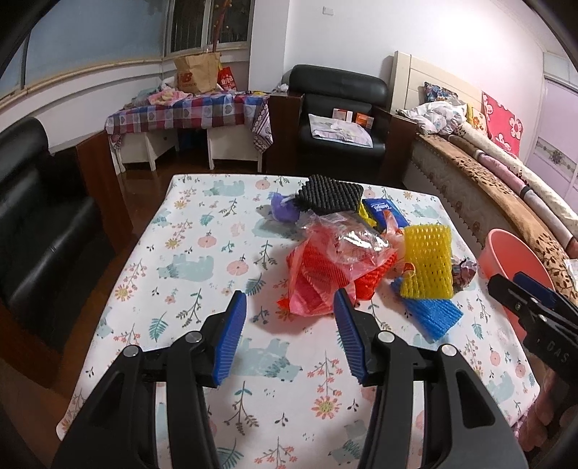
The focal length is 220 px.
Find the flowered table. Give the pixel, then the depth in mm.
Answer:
(188, 253), 243 mm

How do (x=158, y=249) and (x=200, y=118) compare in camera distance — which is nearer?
(x=158, y=249)

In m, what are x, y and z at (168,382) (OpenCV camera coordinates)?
(-0.037, 0.045, 0.050)

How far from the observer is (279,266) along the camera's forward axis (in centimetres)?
24.3

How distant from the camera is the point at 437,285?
0.18 meters

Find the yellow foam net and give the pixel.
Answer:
(428, 262)

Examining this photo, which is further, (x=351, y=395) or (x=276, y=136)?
(x=276, y=136)

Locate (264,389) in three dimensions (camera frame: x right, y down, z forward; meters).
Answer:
(-0.020, 0.118, 0.143)

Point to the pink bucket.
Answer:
[506,260]

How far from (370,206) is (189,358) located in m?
0.30

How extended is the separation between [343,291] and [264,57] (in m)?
1.95

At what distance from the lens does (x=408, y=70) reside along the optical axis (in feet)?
4.07

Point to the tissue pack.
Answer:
(383, 211)

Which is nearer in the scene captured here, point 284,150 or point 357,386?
point 357,386

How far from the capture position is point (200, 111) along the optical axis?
44.68 inches

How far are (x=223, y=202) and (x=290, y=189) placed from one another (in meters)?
0.11

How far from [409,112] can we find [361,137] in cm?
51.0

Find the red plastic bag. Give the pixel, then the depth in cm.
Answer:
(325, 274), 19.0 cm

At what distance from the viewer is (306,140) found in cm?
117.2

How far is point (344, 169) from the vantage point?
130.6 cm

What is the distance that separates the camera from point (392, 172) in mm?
1292

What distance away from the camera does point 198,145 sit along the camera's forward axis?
1730 mm

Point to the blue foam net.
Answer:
[432,316]
